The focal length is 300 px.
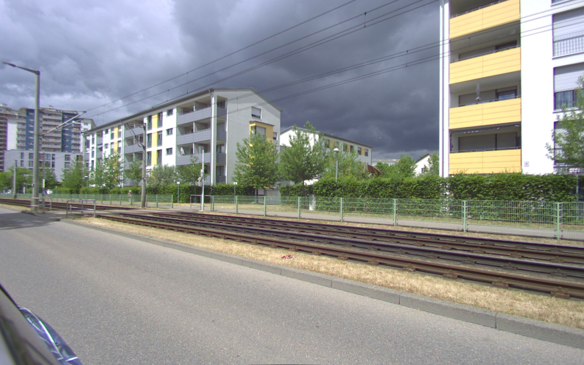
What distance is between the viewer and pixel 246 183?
33965 mm

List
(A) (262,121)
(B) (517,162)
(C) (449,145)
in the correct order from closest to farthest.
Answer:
(B) (517,162) < (C) (449,145) < (A) (262,121)

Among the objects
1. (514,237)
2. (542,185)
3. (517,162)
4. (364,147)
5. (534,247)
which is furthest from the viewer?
(364,147)

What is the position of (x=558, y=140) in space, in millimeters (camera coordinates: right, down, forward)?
(13761, -2010, 15404)

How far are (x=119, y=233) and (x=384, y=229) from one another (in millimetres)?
8924

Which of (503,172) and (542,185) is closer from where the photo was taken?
(542,185)

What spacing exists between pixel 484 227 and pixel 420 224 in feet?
7.44

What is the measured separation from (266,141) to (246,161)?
327 inches

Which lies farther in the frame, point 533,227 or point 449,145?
point 449,145

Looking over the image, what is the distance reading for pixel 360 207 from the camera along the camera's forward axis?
63.2 feet

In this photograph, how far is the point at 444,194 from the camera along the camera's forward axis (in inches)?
626

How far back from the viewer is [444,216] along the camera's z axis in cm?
1593

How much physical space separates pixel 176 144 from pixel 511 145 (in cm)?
3762

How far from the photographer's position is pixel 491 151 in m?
17.2

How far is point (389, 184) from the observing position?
1787cm

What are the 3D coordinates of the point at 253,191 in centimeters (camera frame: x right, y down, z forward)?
(-387, 115, 3456)

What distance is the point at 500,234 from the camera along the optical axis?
1000 centimetres

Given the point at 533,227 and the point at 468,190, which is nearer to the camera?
the point at 533,227

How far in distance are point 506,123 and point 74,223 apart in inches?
875

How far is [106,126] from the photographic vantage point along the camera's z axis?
5835cm

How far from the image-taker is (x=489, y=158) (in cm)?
1723

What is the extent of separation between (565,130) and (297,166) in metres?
14.5

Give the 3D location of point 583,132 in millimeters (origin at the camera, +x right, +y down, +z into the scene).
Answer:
(11978, -1939, 12278)
